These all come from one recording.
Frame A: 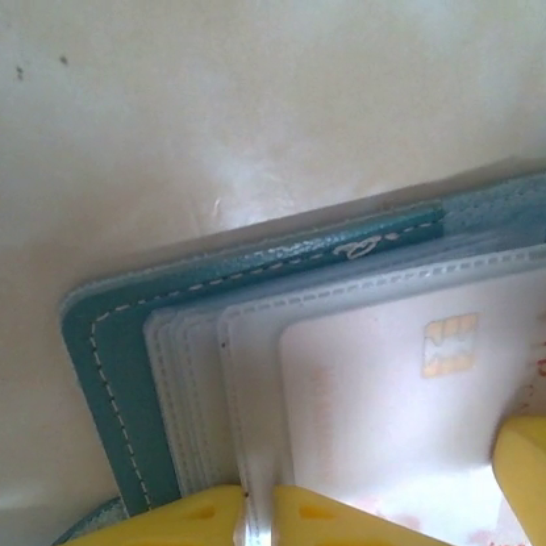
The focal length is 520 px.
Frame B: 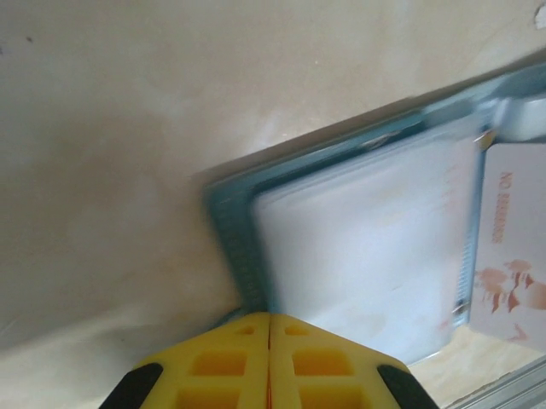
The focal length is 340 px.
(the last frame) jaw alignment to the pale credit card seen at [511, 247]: Right: 8.1cm, up: 1.1cm.
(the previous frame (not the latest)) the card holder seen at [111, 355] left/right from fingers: Left: 2.0cm.
